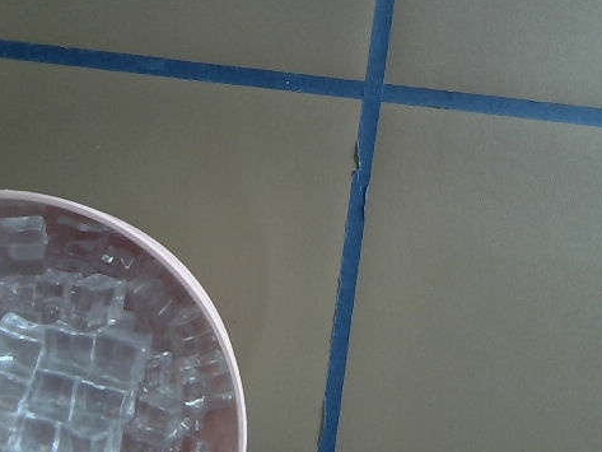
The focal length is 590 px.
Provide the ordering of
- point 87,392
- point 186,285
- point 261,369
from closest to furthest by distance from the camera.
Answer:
1. point 186,285
2. point 87,392
3. point 261,369

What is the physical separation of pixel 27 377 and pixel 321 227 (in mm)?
169

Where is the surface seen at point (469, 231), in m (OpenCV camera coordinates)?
(0.096, 0.003, 0.337)

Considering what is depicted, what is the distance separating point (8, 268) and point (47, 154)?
0.257ft

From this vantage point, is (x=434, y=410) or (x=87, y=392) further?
(x=434, y=410)

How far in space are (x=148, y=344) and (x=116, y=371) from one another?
0.062 feet

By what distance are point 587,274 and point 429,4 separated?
178 mm

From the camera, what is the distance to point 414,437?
1.154 ft

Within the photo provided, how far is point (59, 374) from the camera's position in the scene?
283 millimetres

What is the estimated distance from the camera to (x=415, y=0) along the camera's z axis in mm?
322

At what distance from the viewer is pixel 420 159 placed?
33.2 cm

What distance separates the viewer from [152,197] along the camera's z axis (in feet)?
1.10

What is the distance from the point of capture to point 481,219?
336 mm

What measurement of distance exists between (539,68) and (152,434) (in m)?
0.28

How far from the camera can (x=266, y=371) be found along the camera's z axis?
34.8 cm

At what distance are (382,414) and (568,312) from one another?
12.3 cm

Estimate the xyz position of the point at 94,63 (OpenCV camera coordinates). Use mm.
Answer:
(-115, -91, 328)

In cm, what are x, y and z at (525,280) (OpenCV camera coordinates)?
(12.9, 3.2, 34.0)

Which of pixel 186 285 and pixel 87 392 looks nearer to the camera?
pixel 186 285

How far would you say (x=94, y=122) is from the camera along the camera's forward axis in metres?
0.33

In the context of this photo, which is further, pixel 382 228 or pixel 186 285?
pixel 382 228

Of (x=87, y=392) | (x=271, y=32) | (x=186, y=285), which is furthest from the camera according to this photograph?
(x=271, y=32)

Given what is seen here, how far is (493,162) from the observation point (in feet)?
1.09
